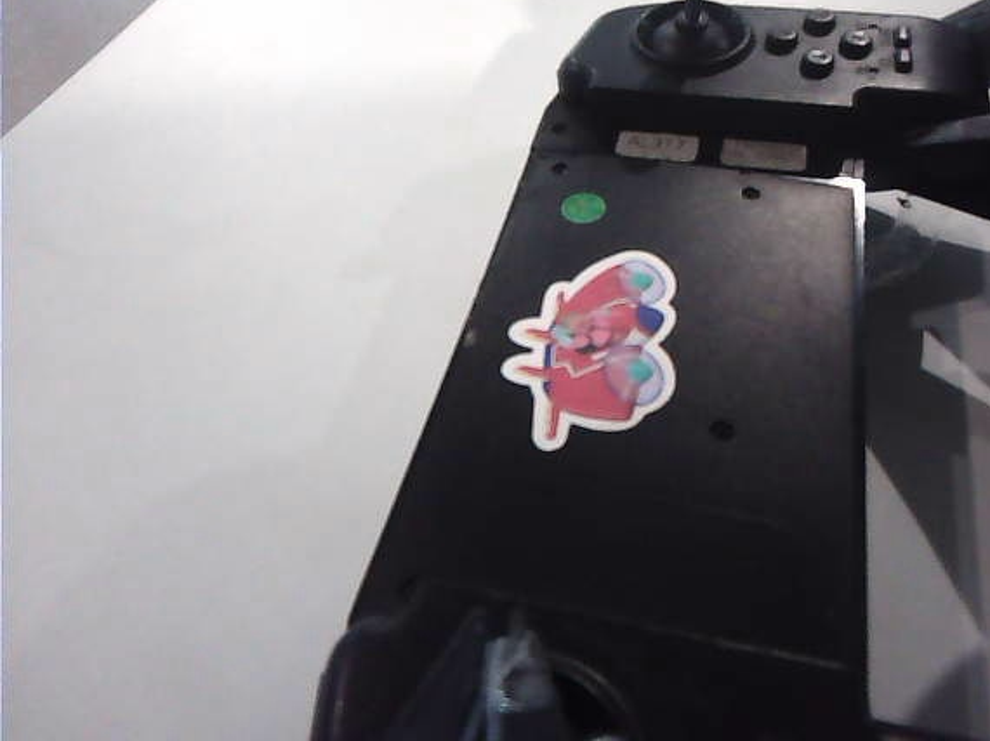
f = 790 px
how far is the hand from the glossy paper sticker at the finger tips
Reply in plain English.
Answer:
The gap is 2.7 inches.
